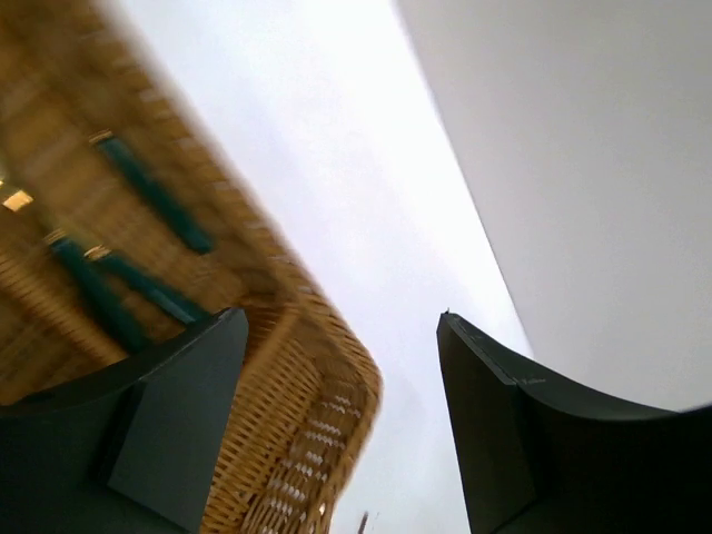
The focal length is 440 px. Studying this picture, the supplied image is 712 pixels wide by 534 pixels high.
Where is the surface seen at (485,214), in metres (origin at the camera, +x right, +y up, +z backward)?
(0.167, 0.073, -0.563)

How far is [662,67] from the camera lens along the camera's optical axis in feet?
1.13

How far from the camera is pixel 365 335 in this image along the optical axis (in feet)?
1.35

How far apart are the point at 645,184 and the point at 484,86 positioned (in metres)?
0.18

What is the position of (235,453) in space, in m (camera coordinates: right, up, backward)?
(-0.085, -0.128, -0.305)

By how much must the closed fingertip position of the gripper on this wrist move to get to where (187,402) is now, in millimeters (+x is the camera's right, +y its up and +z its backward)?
(-34, -14, 47)

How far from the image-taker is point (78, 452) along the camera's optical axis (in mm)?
63

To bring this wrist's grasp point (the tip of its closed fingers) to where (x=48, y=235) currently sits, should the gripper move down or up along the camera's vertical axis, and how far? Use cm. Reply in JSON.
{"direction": "up", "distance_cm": 3.4}

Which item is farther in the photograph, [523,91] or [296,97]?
[523,91]

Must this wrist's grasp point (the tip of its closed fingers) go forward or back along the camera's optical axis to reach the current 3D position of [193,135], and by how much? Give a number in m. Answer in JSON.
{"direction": "forward", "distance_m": 0.063}

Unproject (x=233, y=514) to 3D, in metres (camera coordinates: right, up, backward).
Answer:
(-0.086, -0.170, -0.302)

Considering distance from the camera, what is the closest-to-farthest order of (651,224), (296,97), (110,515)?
1. (110,515)
2. (296,97)
3. (651,224)

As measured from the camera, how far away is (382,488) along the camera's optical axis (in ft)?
1.46

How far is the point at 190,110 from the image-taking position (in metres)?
0.27

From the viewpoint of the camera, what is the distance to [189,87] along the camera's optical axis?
0.892ft

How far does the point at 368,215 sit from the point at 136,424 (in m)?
0.34

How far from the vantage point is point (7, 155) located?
20.1 cm

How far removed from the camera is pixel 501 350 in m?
0.10

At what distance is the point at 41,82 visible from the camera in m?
0.21

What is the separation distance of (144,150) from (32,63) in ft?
0.19

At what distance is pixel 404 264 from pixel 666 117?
26.1 centimetres

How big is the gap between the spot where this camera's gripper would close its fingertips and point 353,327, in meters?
0.25

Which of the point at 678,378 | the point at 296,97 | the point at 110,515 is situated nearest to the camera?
the point at 110,515

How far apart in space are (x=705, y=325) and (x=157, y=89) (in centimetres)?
60.8

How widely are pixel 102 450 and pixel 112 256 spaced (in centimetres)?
19.1

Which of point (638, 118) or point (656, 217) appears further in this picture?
point (656, 217)
